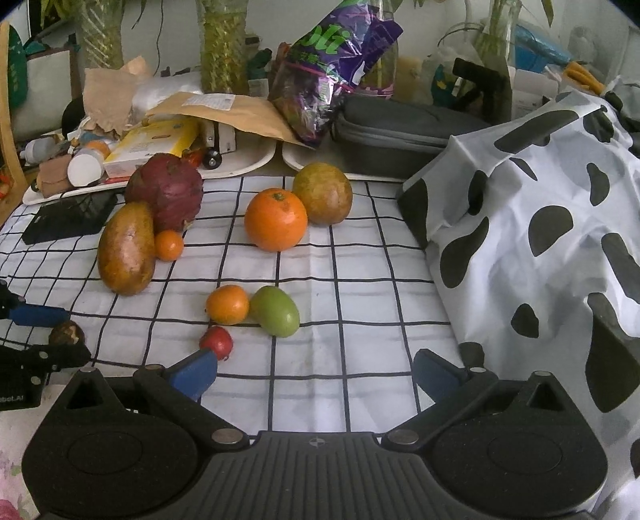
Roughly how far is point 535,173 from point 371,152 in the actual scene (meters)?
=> Approximately 0.161 meters.
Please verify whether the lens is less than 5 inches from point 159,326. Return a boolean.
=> false
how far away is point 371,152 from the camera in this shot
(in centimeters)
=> Point 371,152 sits about 27.9 centimeters away.
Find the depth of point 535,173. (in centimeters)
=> About 19.7 centimeters.
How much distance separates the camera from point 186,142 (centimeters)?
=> Somewhere near 33.8 centimeters.
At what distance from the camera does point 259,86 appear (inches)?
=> 22.9 inches or so.
